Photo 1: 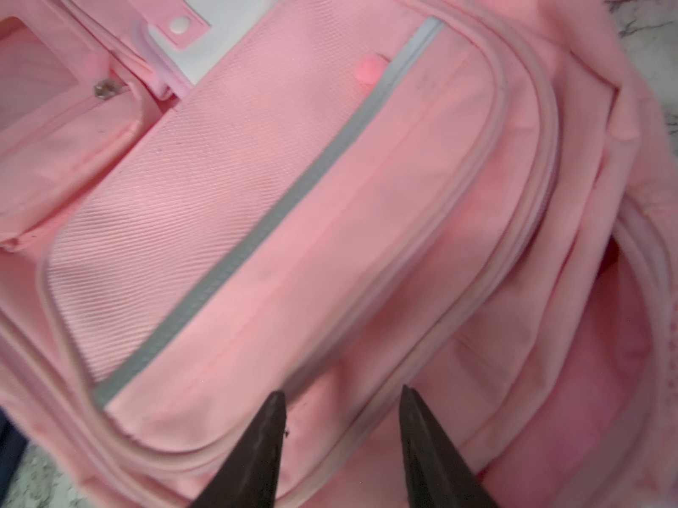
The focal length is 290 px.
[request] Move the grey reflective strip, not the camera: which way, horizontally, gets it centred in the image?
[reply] right
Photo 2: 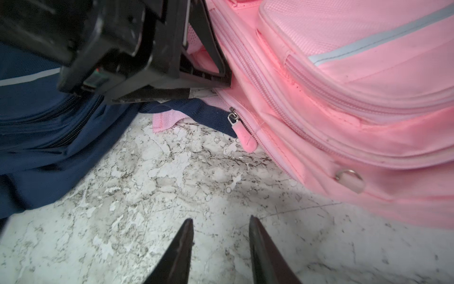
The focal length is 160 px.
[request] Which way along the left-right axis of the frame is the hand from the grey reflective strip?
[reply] left
